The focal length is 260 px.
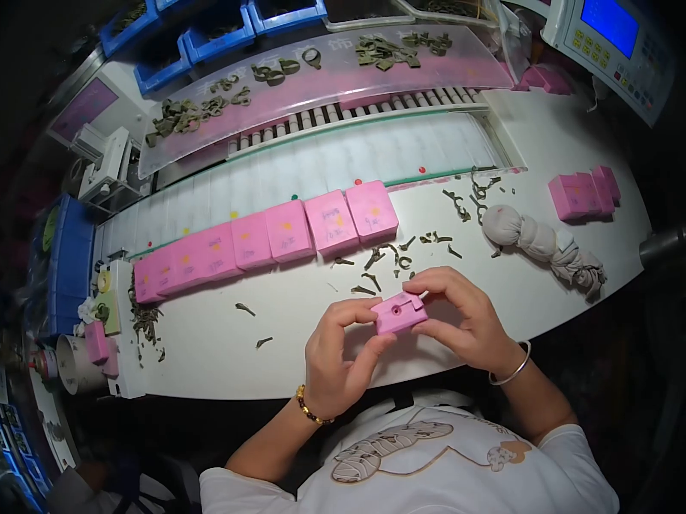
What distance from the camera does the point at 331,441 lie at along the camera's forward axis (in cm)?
36.5

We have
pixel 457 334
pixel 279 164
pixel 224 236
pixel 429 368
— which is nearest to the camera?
pixel 457 334

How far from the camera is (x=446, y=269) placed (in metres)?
0.254

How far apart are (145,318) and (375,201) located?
429 millimetres

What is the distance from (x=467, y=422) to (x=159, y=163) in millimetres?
558

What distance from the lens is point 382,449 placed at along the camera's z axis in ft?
0.700

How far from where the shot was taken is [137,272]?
1.148ft

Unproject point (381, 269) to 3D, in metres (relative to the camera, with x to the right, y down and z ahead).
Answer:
(0.049, 0.016, 0.338)

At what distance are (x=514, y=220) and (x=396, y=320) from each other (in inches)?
8.25

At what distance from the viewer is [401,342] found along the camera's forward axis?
31.5 cm

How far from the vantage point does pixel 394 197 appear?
361 mm

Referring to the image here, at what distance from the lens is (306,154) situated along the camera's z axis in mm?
383

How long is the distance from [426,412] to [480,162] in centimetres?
37.5

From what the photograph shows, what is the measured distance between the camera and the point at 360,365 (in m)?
0.244

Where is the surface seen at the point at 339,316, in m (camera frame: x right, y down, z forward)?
(-0.003, 0.054, 0.231)

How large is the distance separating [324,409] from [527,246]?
0.325m

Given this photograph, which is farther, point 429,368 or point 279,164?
point 279,164

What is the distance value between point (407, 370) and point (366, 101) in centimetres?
42.6

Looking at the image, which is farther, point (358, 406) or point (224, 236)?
point (358, 406)

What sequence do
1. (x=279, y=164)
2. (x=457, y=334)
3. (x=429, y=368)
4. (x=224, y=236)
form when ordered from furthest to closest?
(x=279, y=164) → (x=224, y=236) → (x=429, y=368) → (x=457, y=334)

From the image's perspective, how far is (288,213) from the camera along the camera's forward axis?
33.7 centimetres

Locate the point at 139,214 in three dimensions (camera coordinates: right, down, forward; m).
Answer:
(-0.402, -0.085, 0.404)

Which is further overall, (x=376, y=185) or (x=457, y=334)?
(x=376, y=185)
